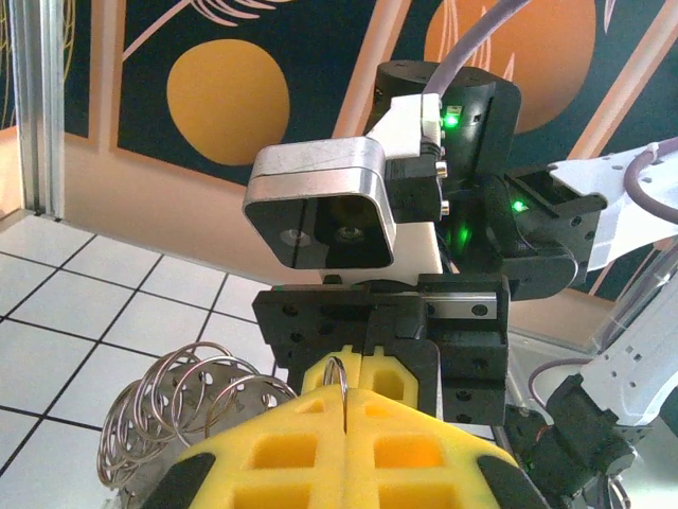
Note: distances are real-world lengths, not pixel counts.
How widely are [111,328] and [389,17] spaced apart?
1.709ft

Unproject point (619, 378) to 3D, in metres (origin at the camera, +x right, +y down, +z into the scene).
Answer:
(0.286, 0.123, 0.421)

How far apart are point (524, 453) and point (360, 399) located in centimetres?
54.2

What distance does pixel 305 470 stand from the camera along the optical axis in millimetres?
60

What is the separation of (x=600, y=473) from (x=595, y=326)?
42.0 cm

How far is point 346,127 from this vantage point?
2.039 feet

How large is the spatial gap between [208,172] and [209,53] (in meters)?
0.172

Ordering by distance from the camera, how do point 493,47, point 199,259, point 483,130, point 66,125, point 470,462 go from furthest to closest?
1. point 199,259
2. point 66,125
3. point 493,47
4. point 483,130
5. point 470,462

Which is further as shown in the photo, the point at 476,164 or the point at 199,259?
the point at 199,259

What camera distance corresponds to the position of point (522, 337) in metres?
0.771

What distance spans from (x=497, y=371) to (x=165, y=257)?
564 millimetres

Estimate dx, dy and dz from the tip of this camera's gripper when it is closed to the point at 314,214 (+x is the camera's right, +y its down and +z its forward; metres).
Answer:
(-0.008, -0.047, 0.034)

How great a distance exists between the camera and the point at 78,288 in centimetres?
52.1

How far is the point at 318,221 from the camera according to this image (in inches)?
5.14

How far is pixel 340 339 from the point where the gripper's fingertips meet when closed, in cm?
7.1

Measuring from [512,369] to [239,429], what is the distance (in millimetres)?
700

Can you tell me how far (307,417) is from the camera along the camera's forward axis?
7.6 centimetres

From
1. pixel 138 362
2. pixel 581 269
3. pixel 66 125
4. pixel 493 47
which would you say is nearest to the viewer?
pixel 581 269

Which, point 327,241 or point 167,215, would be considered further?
point 167,215

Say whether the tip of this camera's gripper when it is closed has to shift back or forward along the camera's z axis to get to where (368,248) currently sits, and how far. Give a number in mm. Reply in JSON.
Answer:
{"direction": "forward", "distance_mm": 49}

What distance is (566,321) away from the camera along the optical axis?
0.792 meters

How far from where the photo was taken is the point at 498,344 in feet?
0.543

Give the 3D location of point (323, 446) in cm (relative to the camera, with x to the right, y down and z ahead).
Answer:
(-0.2, 3.0, 6.7)

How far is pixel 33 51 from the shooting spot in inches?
21.44

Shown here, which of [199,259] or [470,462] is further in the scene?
[199,259]

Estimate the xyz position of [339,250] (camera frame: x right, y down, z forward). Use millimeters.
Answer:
(1, -2, 146)

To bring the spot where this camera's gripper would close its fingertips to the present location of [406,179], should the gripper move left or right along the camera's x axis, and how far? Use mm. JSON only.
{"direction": "right", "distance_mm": 20}
